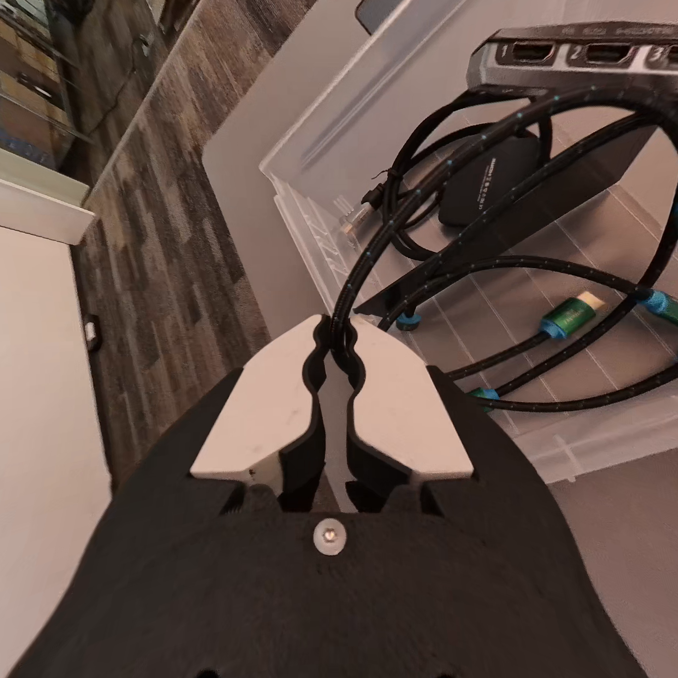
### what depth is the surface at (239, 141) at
It's roughly 40.1 cm from the lens.

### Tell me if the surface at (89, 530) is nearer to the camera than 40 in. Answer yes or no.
No

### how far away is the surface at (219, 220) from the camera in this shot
The camera is 157.0 cm from the surface at (219, 220).

